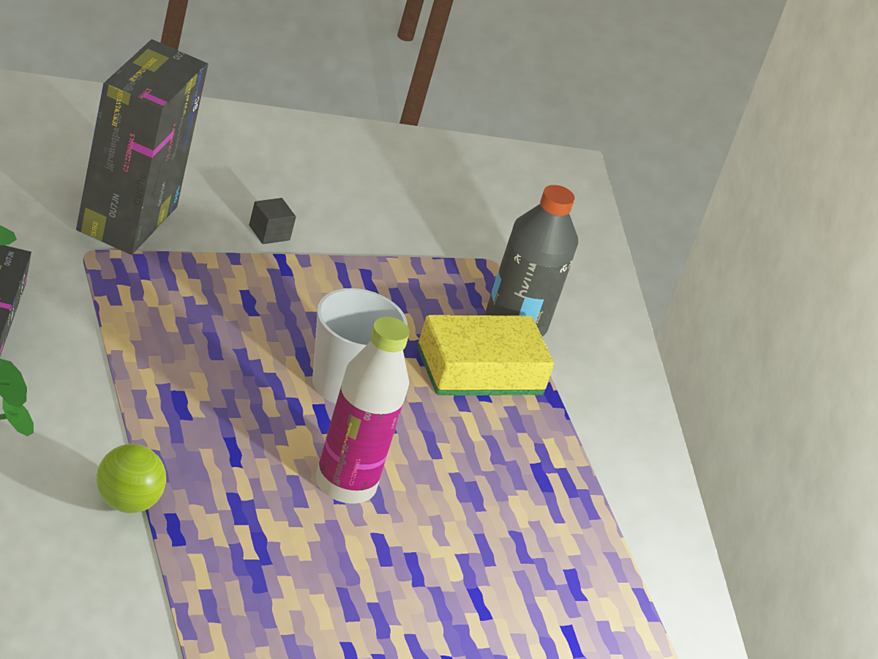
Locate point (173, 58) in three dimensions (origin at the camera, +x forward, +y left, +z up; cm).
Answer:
(219.6, 24.4, 24.9)

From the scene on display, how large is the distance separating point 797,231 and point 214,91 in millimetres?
1542

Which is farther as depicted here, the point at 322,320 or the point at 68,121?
the point at 68,121

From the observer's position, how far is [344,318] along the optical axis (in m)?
2.15

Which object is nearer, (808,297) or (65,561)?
(65,561)

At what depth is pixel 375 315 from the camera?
2.15m

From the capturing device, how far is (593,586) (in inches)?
80.01

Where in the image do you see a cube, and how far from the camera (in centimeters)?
[272, 220], 228.2 centimeters

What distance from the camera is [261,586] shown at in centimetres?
193.6

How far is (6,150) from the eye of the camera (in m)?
2.31

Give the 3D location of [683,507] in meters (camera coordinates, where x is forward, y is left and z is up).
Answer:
(2.146, -0.220, -0.160)

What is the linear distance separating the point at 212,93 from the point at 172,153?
1.53m

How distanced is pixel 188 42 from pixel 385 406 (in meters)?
1.96

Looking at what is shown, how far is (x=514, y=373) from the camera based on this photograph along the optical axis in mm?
2188

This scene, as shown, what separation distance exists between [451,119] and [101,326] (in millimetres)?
1760

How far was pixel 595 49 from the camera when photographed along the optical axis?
4.12 metres

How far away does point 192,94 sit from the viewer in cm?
219.6

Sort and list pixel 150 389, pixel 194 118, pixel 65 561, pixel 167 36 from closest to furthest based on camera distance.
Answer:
pixel 65 561 < pixel 150 389 < pixel 194 118 < pixel 167 36
